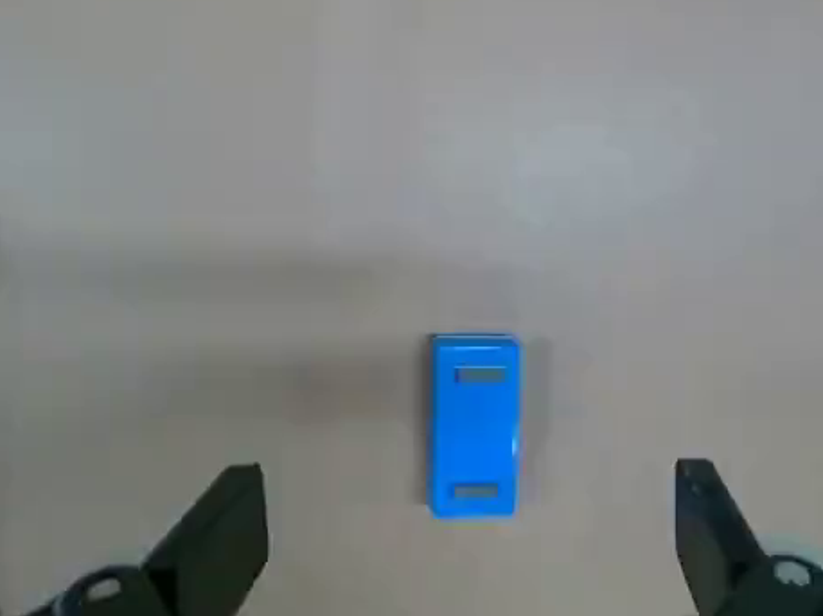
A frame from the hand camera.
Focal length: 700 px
How long is the blue eraser at column 473, row 433 from one end to the other? 4.4 inches
Would the blue eraser at column 473, row 433 go between two walls 1 inch apart? Yes or no? no
